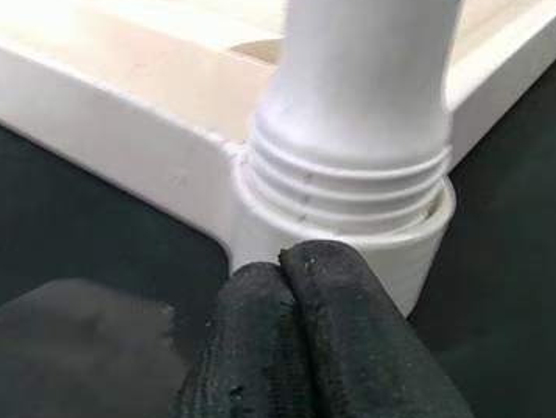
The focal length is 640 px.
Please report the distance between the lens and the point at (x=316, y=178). Approximately 5.0 in.
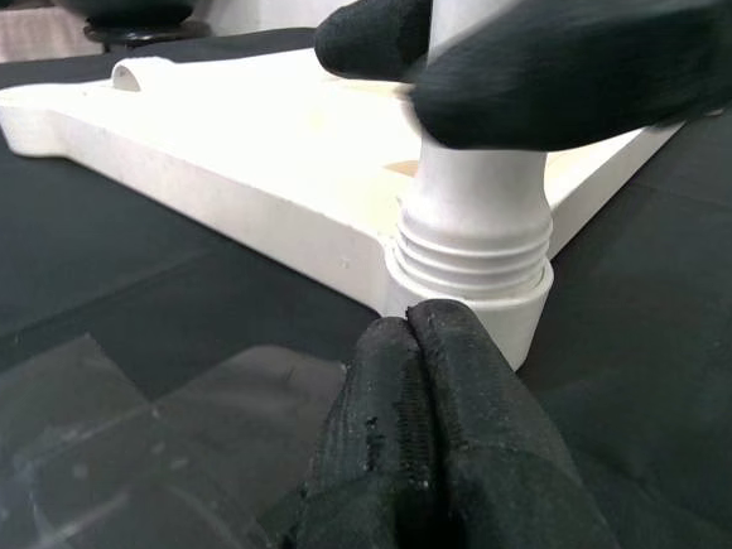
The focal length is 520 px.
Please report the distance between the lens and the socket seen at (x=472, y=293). Approximately 5.4 in.
